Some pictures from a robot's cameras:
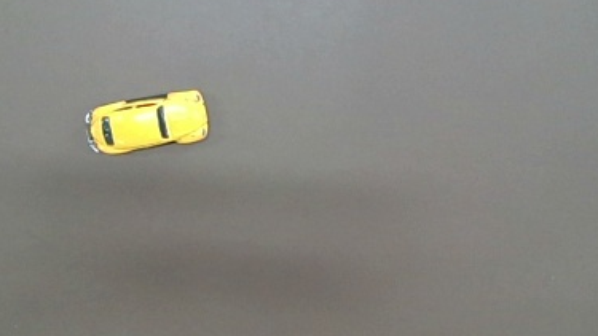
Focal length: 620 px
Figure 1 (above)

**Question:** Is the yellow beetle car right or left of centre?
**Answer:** left

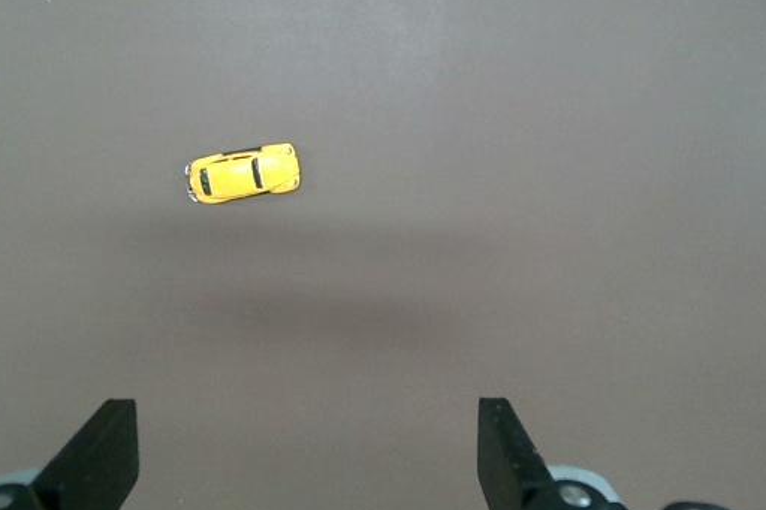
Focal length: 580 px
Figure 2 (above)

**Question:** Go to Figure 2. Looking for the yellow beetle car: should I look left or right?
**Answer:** left

